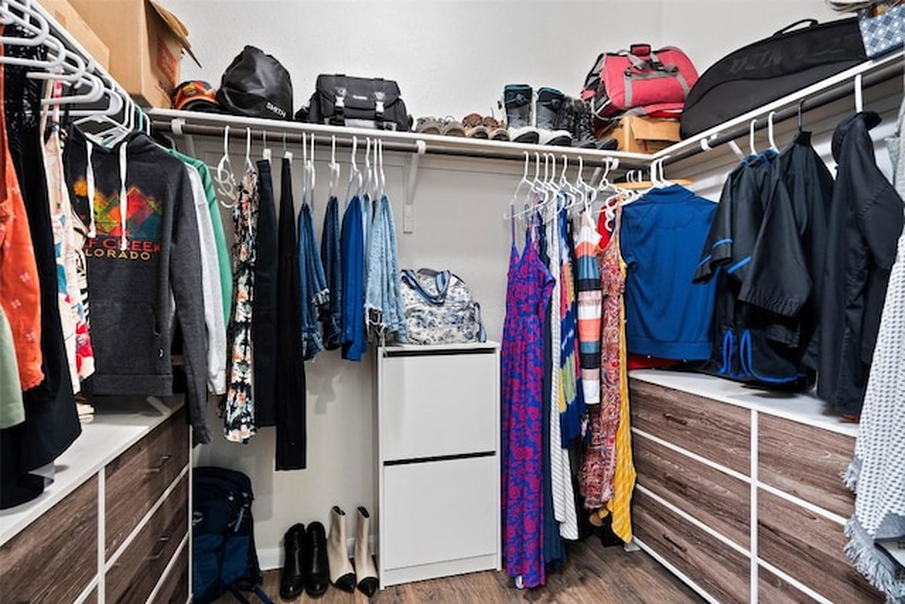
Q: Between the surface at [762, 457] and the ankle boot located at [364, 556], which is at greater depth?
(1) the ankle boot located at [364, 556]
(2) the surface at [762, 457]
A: 1
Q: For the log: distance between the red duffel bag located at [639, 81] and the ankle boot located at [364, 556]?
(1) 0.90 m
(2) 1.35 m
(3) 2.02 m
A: 3
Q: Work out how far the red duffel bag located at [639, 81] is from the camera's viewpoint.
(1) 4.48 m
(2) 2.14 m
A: 2
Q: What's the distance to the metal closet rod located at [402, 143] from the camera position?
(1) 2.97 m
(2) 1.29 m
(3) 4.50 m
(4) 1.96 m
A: 4
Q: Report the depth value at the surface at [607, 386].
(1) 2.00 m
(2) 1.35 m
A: 1
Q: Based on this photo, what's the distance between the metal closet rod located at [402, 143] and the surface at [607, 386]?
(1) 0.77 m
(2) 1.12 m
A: 2
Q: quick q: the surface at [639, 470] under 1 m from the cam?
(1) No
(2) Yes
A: 1
